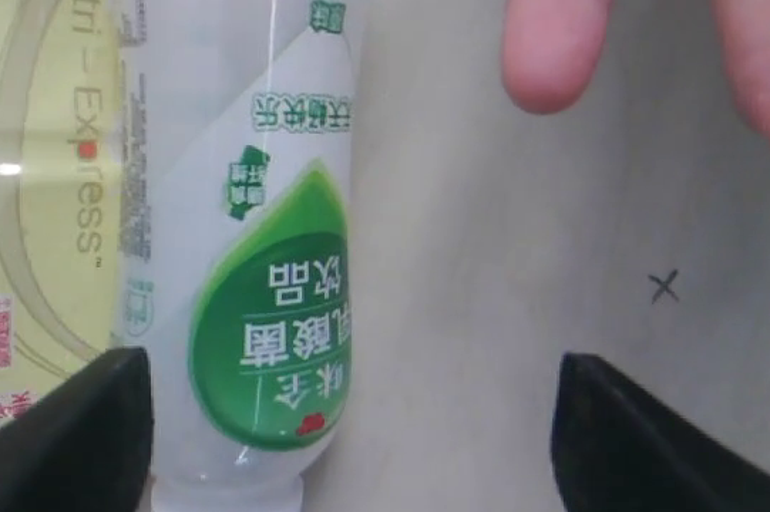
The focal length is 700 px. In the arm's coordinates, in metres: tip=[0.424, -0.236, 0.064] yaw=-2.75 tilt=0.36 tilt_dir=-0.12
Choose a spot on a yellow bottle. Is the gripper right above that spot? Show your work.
Yellow bottle: pixel (0, 191)
Where the gripper would land: (452, 276)
Error right in the image ≈ -0.105 m
Error up in the image ≈ 0.027 m
Image right, in the arm's axes = (cos(yaw), sin(yaw)) = (cos(-2.75), sin(-2.75)) = (-0.924, -0.382)
Image up, in the arm's axes = (-sin(yaw), cos(yaw)) = (0.382, -0.924)
Move = error right × image right + error up × image up = -0.105 × (-0.924, -0.382) + 0.027 × (0.382, -0.924) = (0.107, 0.015) m
Goal = tip + move = (0.424, -0.236) + (0.107, 0.015) = (0.531, -0.221) m
Length of the move = √(0.107² + 0.015²) = 0.108 m
Lined up (within 0.02 m)? 0.108 ≥ 0.02, so no
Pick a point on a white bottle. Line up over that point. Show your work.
White bottle: pixel (258, 191)
Where the gripper would land: (452, 276)
Error right in the image ≈ -0.034 m
Error up in the image ≈ 0.030 m
Image right, in the arm's axes = (cos(yaw), sin(yaw)) = (cos(-2.75), sin(-2.75)) = (-0.924, -0.382)
Image up, in the arm's axes = (-sin(yaw), cos(yaw)) = (0.382, -0.924)
Move = error right × image right + error up × image up = -0.034 × (-0.924, -0.382) + 0.030 × (0.382, -0.924) = (0.043, -0.015) m
Goal = tip + move = (0.424, -0.236) + (0.043, -0.015) = (0.467, -0.251) m
Length of the move = √(0.043² + (-0.015)²) = 0.046 m
Lined up to begin with (within 0.02 m)? 0.046 ≥ 0.02, so no
